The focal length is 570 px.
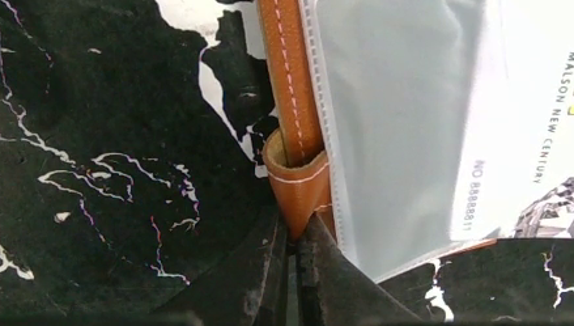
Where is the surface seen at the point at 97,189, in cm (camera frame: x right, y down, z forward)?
(-4.5, 0.6, 13.6)

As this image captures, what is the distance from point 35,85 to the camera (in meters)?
0.118

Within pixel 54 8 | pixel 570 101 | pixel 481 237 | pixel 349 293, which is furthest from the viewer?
pixel 481 237

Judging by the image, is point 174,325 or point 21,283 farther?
point 21,283

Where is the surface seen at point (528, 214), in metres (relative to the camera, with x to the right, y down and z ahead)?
(0.066, 0.014, 0.154)

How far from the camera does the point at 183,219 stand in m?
0.146

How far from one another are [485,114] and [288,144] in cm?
4.9

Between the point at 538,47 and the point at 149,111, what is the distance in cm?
8.7

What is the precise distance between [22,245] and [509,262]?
144 millimetres

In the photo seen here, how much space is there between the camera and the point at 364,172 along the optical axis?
5.17 inches

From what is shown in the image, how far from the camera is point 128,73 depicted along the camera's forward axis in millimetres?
121

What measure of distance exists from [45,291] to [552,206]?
0.138 m

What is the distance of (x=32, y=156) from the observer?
0.127 meters

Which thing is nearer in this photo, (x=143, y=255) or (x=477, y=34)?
(x=477, y=34)

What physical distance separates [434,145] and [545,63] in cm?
3.1

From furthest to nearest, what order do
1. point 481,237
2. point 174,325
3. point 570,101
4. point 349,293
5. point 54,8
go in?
1. point 481,237
2. point 570,101
3. point 54,8
4. point 349,293
5. point 174,325

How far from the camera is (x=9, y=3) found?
108 millimetres

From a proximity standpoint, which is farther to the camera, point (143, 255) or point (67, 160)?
point (143, 255)

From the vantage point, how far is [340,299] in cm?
8.5

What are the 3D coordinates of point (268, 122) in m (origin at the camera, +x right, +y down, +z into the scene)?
(-0.004, -0.010, 0.135)

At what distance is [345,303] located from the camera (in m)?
0.083

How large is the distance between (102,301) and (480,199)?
10.6 cm

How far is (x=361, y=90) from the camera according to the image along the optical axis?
4.69 inches
